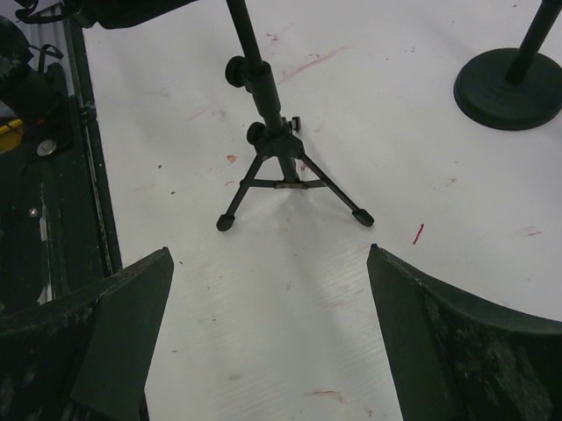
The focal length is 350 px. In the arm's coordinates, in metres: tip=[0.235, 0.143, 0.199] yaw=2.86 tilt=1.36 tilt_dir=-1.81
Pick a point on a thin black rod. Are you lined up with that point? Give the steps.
Thin black rod: pixel (543, 25)
Spot straight below the gripper: (311, 329)
Gap right in the image ~ 0.230 m
Gap up in the image ~ 0.239 m
Image right, in the arm's axes = (cos(yaw), sin(yaw)) = (cos(2.86), sin(2.86)) = (-0.961, 0.278)
Image up, in the arm's axes = (-sin(yaw), cos(yaw)) = (-0.278, -0.961)
Move = gap right * image right + gap up * image up = 0.230 * (-0.961, 0.278) + 0.239 * (-0.278, -0.961) = (-0.287, -0.166) m
Goal = tip + move = (0.235, 0.143) + (-0.287, -0.166) = (-0.052, -0.023) m
Length of the move = sqrt((-0.287)**2 + (-0.166)**2) = 0.332 m
Lined up (within 0.02 m)? 0.332 >= 0.02, so no
